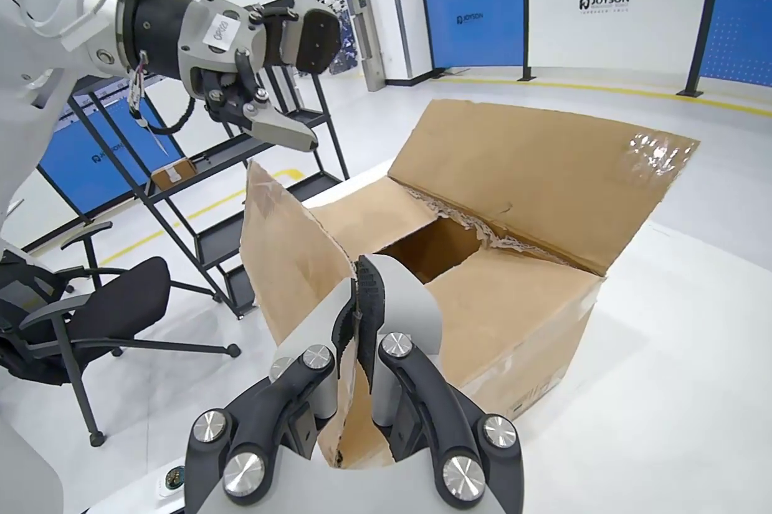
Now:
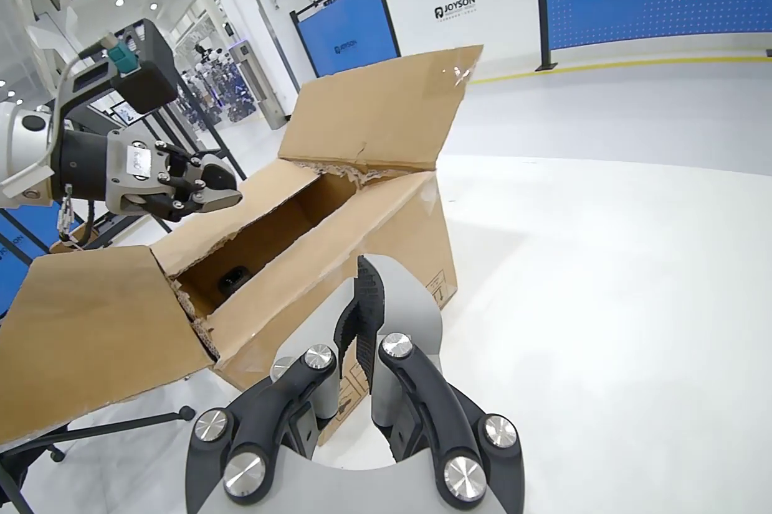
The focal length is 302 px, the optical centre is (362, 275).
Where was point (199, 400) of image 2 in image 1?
[247, 342]
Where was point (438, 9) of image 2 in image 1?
[584, 0]
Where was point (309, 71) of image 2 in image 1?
[423, 39]
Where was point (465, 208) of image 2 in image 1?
hidden
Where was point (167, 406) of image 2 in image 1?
[218, 337]
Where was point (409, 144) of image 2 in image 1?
[558, 220]
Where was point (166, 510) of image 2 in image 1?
hidden
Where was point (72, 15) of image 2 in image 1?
out of view
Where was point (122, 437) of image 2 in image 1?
[176, 351]
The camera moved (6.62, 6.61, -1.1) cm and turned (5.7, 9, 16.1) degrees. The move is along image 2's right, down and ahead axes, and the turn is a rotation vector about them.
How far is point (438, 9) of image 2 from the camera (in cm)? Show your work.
Match in image 1: (584, 0)
Lens distortion: too large to triangulate
Estimated depth ≈ 247.3 cm
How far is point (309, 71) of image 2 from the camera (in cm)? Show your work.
Match in image 1: (423, 39)
Lens distortion: too large to triangulate
Estimated depth ≈ 386.8 cm
